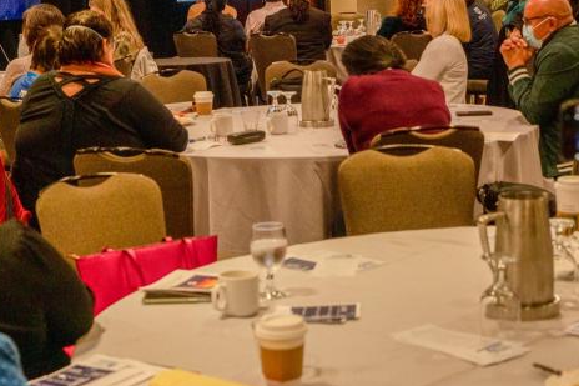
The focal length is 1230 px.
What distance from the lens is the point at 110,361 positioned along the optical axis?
255 centimetres

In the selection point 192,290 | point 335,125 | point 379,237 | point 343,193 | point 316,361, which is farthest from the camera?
point 335,125

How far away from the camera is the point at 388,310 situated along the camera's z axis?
9.28ft

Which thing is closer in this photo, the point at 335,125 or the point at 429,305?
the point at 429,305

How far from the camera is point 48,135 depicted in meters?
5.02

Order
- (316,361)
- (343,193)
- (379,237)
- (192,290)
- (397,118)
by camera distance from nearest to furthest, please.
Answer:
(316,361) → (192,290) → (379,237) → (343,193) → (397,118)

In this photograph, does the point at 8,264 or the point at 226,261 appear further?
the point at 226,261

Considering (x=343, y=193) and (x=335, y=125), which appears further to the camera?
(x=335, y=125)

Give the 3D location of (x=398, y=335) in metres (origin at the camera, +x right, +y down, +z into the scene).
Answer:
(0.23, 0.30, 2.63)

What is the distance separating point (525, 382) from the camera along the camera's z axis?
2333 millimetres

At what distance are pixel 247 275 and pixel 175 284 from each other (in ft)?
1.06

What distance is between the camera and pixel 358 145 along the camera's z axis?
5.25m

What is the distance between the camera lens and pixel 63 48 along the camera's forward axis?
16.5 ft

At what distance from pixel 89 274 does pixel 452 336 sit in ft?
3.52

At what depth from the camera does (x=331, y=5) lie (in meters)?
17.2

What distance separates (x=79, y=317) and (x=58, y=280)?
0.31 ft

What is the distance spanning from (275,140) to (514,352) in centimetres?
339

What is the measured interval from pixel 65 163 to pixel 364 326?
8.68 ft

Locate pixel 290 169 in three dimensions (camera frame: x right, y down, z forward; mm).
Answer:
(3, -102, 5306)

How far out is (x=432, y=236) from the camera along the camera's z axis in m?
3.55

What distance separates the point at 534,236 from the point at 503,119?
3482 millimetres

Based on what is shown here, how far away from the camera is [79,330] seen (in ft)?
8.70

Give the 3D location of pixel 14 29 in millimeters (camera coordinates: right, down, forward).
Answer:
(-3121, -1856, 14061)
